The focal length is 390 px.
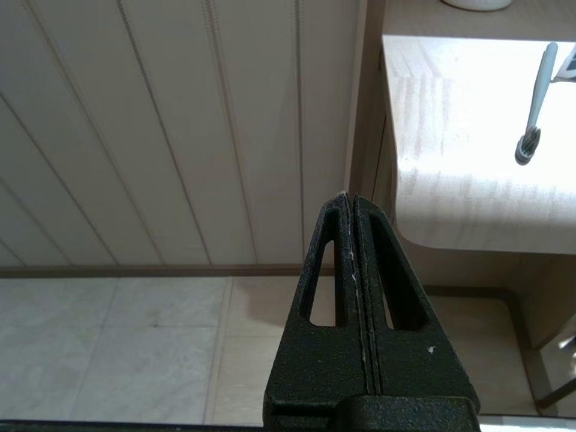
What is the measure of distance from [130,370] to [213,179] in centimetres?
57.2

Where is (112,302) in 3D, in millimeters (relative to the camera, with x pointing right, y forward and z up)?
(-502, 1149, -247)

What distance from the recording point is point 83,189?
0.89 m

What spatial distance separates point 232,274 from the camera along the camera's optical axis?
45.34 inches

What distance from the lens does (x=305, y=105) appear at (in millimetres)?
654

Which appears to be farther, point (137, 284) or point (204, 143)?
point (137, 284)

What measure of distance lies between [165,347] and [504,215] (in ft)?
3.24

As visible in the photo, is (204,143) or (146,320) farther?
(146,320)

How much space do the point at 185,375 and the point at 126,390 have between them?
0.481 feet

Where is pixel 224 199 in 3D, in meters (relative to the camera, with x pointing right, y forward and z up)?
(-0.139, 0.880, 0.037)

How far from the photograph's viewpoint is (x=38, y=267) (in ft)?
3.98

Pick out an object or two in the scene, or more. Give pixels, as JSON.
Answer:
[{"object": "toothbrush", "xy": [535, 102]}]

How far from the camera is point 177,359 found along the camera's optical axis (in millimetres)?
1030

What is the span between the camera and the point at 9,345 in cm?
110.5

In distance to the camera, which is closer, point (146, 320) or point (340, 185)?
point (340, 185)

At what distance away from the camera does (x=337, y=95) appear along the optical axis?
631 millimetres

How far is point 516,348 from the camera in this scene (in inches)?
37.46

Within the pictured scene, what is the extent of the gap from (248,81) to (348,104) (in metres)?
0.17
